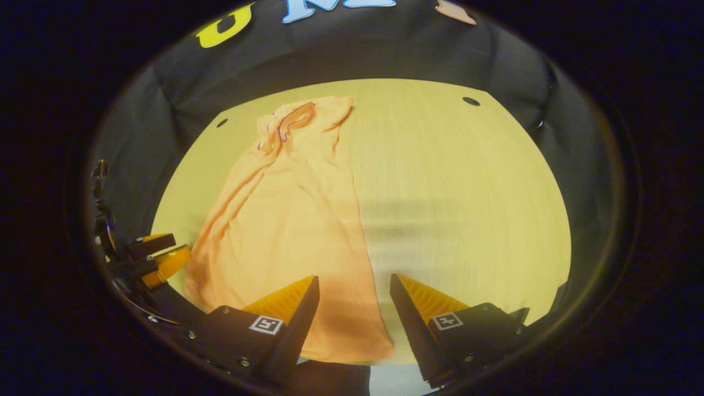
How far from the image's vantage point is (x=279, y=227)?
8.32 inches

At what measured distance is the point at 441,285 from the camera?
0.507 ft

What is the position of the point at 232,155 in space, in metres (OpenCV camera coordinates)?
(-0.278, -0.123, 0.327)

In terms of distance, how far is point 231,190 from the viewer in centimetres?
24.3

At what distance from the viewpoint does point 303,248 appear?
0.638 ft

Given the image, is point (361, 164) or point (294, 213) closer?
point (294, 213)

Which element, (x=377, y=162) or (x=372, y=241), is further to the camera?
(x=377, y=162)

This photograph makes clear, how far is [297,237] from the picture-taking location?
20.2cm

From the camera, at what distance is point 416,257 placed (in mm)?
177

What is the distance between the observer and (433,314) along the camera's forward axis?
0.075m

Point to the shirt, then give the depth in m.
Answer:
(286,220), 0.216 m

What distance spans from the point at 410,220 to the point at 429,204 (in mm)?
36

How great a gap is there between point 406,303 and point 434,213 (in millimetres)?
132

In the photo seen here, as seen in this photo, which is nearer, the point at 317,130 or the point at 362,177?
the point at 362,177

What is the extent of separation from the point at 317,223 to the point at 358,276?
0.087 meters

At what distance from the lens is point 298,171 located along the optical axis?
0.259 meters

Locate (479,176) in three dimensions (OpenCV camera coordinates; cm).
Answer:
(19.2, -4.5, 21.4)

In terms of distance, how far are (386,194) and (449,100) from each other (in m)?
0.376
